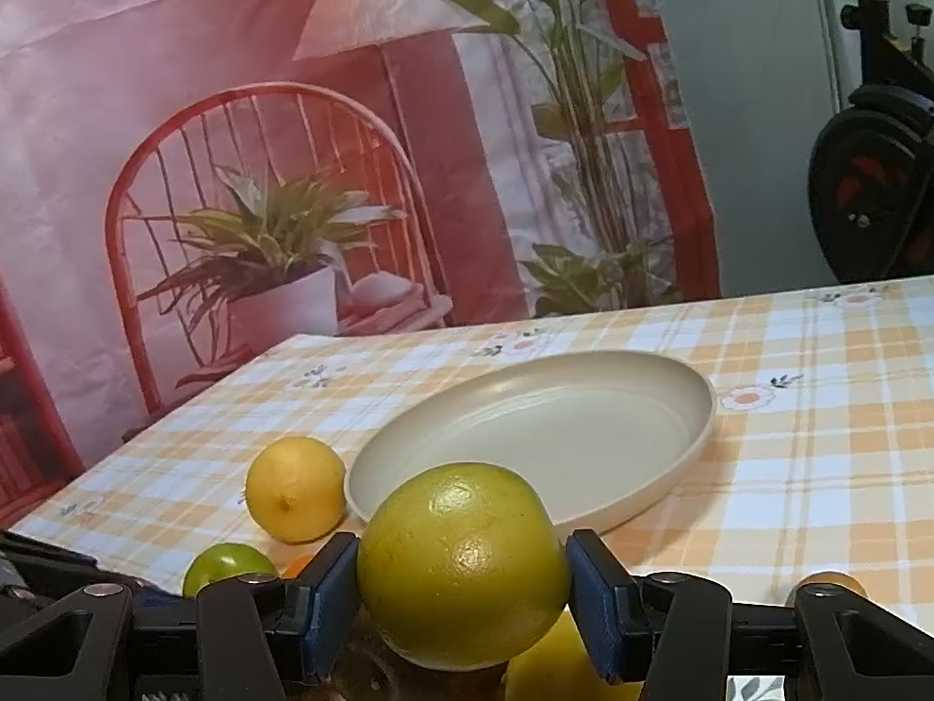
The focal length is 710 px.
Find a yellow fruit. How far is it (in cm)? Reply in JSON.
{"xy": [462, 575], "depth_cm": 12.0}
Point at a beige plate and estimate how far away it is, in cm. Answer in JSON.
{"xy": [603, 429], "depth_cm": 38.3}
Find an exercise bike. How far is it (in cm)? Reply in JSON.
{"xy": [918, 187], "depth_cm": 108.2}
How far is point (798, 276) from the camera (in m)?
1.571
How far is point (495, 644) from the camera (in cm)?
12.4
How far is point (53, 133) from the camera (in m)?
0.678
